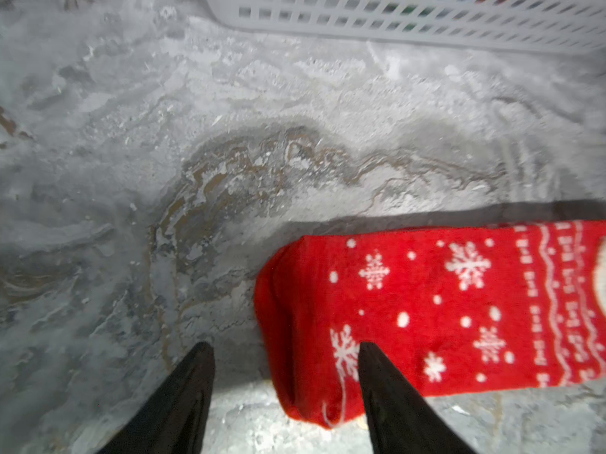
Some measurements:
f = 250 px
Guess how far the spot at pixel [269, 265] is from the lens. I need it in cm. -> 13.1
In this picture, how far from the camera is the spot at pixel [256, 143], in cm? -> 14.0
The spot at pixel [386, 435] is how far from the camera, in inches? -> 3.2
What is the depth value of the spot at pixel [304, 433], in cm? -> 12.8
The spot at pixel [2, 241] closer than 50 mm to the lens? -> No.
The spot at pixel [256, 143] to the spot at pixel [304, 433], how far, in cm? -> 14.1
